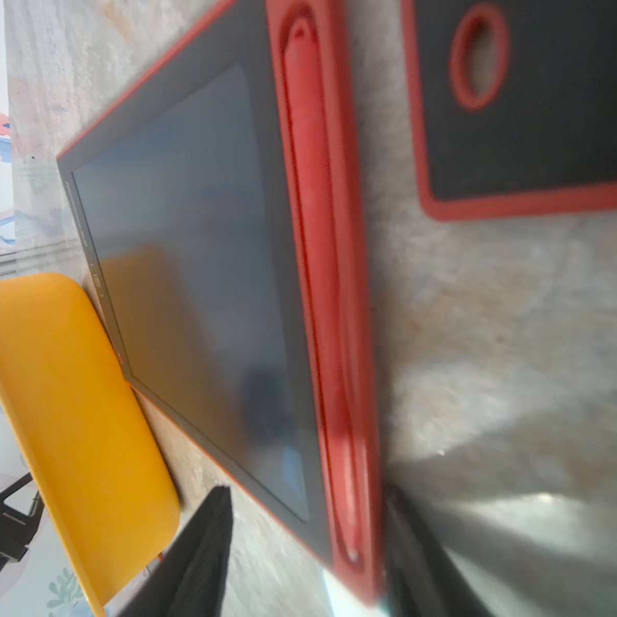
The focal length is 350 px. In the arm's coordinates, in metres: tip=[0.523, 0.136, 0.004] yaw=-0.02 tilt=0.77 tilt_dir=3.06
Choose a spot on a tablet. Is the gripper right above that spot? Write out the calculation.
Tablet: pixel (185, 178)
Going straight down, the gripper lands at: (330, 490)
Offset right in the picture ≈ -0.063 m
Offset up in the picture ≈ 0.075 m
Picture right, in the arm's axes = (cos(yaw), sin(yaw)) = (cos(-0.02), sin(-0.02)) = (1.000, -0.020)
Picture up, in the arm's axes = (-sin(yaw), cos(yaw)) = (0.020, 1.000)
Move = offset right × picture right + offset up × picture up = -0.063 × (1.000, -0.020) + 0.075 × (0.020, 1.000) = (-0.061, 0.076) m
Goal = tip + move = (0.523, 0.136) + (-0.061, 0.076) = (0.462, 0.212) m
Distance to move = √((-0.061)² + 0.076²) = 0.097 m
Lined up (within 0.02 m)? 0.097 ≥ 0.02, so no
